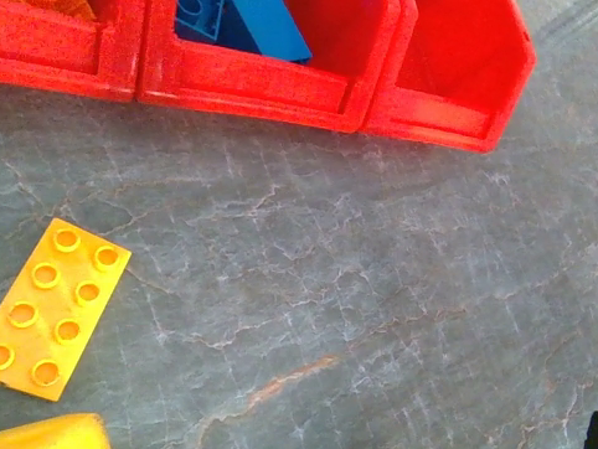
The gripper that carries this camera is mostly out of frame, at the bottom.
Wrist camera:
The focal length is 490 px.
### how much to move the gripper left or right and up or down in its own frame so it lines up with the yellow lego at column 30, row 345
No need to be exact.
left 0.11 m, down 0.03 m

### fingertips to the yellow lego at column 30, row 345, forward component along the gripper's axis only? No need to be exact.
0.07 m

